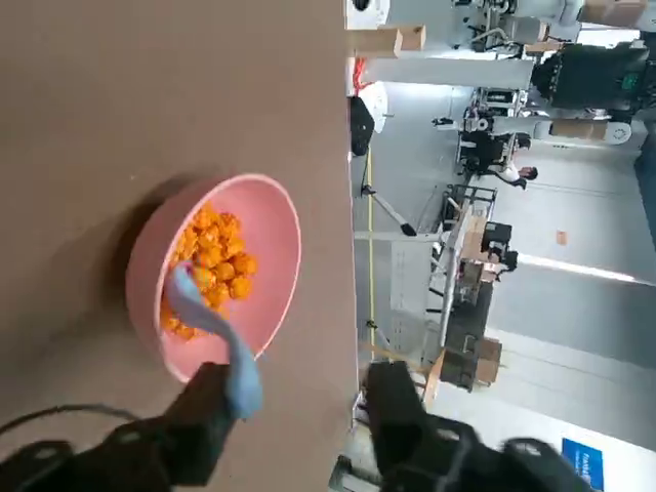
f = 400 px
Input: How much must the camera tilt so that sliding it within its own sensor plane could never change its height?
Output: About 66°.
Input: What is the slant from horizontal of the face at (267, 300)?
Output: About 73°.
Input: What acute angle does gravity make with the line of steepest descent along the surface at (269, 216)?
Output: About 17°.
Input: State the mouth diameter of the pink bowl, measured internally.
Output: About 125mm.
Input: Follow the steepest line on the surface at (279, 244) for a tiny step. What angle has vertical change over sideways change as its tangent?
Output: About 74°.
